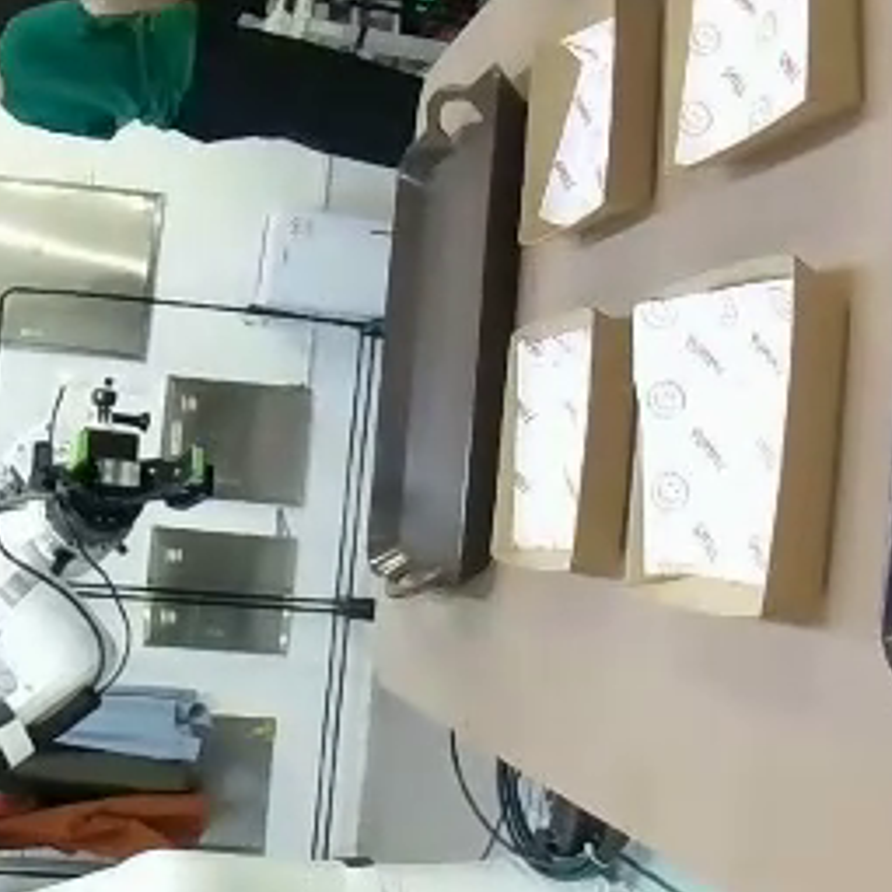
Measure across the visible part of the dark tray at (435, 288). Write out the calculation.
Physical size: about 40.6 cm
Edge pixels: (427, 588), (469, 86)
Size in the image = sqrt((469 - 427)^2 + (588 - 86)^2) = 504 px
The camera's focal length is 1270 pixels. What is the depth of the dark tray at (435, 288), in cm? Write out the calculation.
Depth = focal length * physical size / size in the image = 1270 * 40.6 / 504 = 102.3 cm
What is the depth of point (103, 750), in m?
4.127
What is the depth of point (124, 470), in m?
1.038
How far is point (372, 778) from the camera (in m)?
4.269
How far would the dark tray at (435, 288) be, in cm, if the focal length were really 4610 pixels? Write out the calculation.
Depth = focal length * physical size / size in the image = 4610 * 40.6 / 504 = 371.4 cm
